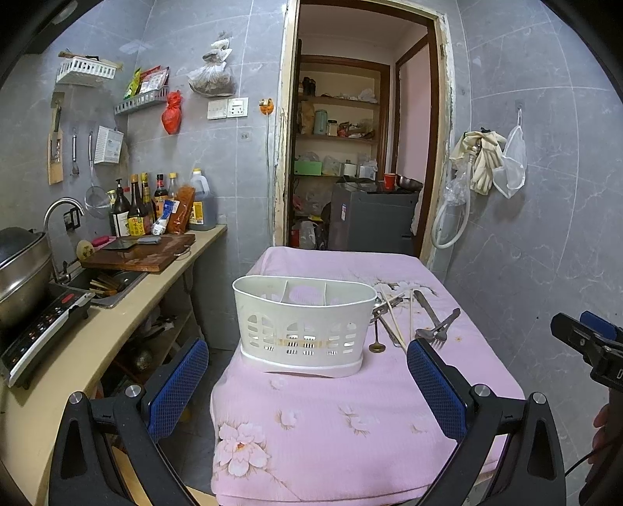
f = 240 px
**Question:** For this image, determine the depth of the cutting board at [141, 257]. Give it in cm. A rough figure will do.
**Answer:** About 58 cm

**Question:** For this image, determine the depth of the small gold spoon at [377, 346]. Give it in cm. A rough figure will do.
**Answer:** About 38 cm

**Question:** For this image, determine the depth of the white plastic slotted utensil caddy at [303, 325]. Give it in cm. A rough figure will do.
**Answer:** About 29 cm

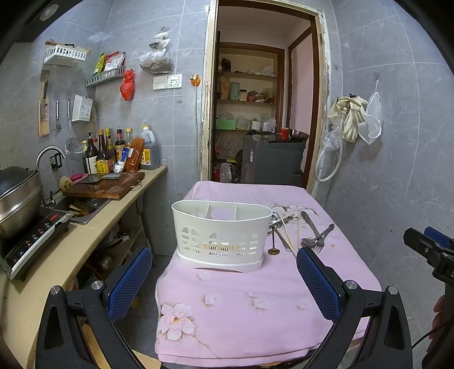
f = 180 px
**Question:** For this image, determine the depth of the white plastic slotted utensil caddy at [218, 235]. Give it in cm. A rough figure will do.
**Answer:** About 30 cm

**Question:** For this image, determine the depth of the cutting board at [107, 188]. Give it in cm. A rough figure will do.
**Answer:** About 60 cm

